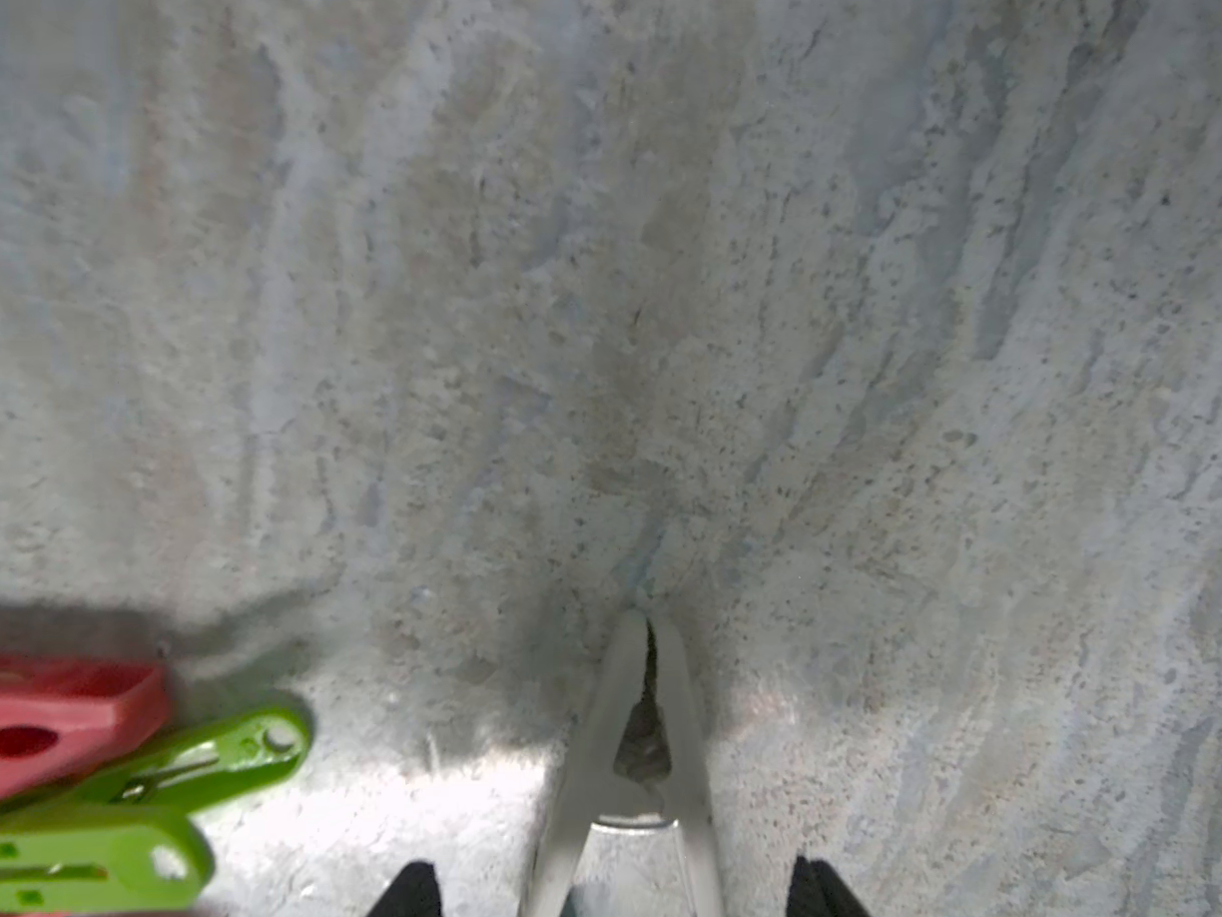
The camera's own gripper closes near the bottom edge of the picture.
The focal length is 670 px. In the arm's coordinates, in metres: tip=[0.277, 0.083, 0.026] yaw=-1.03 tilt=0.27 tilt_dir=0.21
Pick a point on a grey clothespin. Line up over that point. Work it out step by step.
Grey clothespin: at (600, 759)
Where the gripper would land: (586, 809)
Offset right in the image ≈ 0.003 m
Offset up in the image ≈ 0.009 m
Image right, in the arm's axes = (cos(yaw), sin(yaw)) = (cos(-1.03), sin(-1.03)) = (0.515, -0.857)
Image up, in the arm's axes = (-sin(yaw), cos(yaw)) = (0.857, 0.515)
Move = offset right * image right + offset up * image up = 0.003 * (0.515, -0.857) + 0.009 * (0.857, 0.515) = (0.009, 0.002) m
Target = tip + move = (0.277, 0.083) + (0.009, 0.002) = (0.286, 0.085) m
Length of the move = sqrt(0.009^2 + 0.002^2) = 0.009 m
Lined up already (within 0.02 m)? 0.009 < 0.02, so yes
